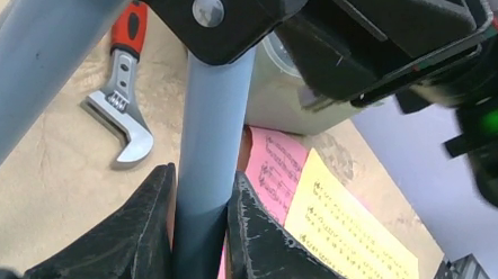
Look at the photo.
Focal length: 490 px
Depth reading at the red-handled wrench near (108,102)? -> Along the camera's viewing axis, the red-handled wrench near (108,102) is 40.1 cm out.
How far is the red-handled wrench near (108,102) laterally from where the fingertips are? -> The side offset from the fingertips to the red-handled wrench near (108,102) works out to 8.9 cm left.
